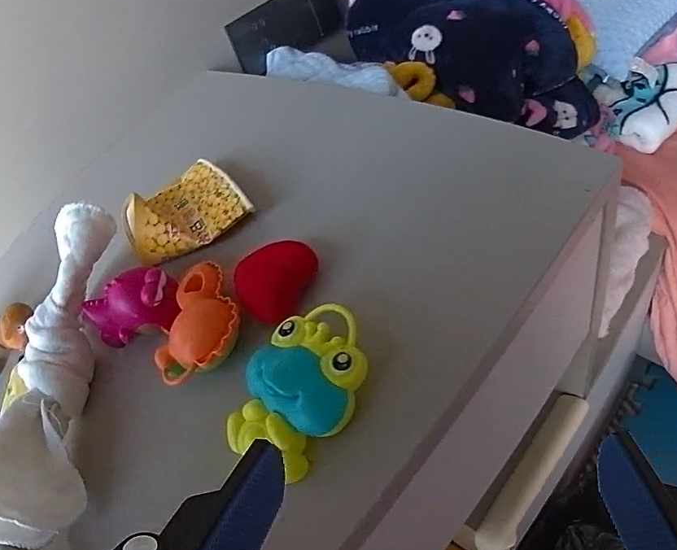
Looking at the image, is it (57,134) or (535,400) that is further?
(57,134)

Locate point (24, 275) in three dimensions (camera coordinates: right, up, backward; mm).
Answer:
(-308, 6, -414)

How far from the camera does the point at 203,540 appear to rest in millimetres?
78

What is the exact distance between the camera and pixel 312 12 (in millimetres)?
623

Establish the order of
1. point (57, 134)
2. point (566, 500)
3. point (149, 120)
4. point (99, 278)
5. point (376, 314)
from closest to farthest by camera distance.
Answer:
point (376, 314)
point (99, 278)
point (57, 134)
point (149, 120)
point (566, 500)

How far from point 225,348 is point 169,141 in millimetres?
303

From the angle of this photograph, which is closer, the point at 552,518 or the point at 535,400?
the point at 535,400

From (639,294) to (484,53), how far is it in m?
0.36

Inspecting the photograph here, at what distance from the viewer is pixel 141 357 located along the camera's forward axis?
0.28 m

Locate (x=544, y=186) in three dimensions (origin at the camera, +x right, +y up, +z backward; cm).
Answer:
(11.6, 5.3, -26.6)

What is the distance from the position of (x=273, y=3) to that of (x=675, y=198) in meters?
0.60

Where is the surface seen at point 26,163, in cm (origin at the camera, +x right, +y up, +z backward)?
(-34.6, 12.4, -45.8)

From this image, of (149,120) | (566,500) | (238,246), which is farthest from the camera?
(566,500)

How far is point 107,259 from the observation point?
1.206ft

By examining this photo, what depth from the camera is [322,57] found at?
0.60 metres

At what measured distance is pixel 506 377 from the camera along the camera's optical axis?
245 mm

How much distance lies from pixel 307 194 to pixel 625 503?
0.28 meters

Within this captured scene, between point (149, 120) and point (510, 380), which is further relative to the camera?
point (149, 120)

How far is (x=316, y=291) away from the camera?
27.0 cm

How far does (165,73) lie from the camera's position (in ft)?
1.75

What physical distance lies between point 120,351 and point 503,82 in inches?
16.70

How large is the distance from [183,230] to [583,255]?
0.828ft

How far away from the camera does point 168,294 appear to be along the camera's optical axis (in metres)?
0.27
